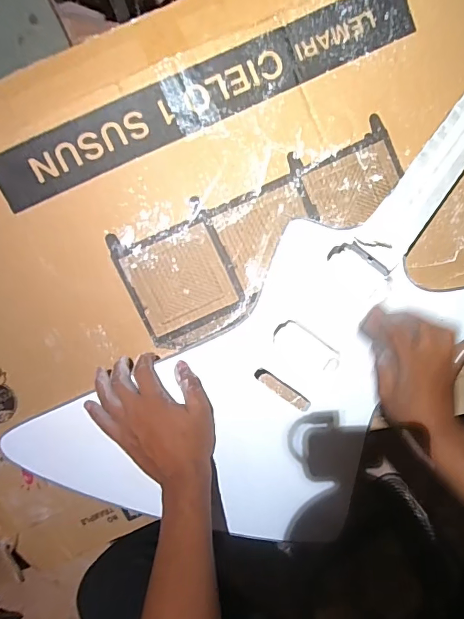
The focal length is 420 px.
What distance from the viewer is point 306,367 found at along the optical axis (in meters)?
0.487

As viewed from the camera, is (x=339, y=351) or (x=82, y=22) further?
(x=82, y=22)

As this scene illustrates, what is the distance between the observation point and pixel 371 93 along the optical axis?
53.3 cm

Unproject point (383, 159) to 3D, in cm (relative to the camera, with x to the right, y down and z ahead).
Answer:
(19.2, -17.3, 52.8)

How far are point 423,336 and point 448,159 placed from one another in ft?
0.685

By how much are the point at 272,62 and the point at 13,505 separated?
0.615 metres

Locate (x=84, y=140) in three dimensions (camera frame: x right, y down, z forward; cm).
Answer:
(-15.2, -17.4, 55.5)

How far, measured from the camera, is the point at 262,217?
541 millimetres

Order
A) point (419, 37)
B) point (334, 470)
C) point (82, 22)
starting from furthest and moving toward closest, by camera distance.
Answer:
point (82, 22) > point (419, 37) > point (334, 470)

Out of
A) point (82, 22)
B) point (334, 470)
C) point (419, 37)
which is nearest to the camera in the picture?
point (334, 470)

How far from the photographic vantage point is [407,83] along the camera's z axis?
1.733 feet

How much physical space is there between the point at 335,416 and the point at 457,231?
280 millimetres

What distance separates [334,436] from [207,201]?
12.52 inches

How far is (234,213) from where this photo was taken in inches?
21.40

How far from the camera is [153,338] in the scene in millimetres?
545

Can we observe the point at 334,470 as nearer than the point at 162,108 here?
Yes

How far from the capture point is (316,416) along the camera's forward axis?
469 mm

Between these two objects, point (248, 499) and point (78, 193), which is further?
point (78, 193)

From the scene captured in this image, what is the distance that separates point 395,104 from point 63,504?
0.641 m

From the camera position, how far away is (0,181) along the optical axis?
564 millimetres

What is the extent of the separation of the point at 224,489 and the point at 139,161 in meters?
0.394

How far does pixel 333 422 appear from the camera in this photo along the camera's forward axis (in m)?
0.469

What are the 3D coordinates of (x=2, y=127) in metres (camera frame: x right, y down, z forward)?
(-0.237, -0.183, 0.563)
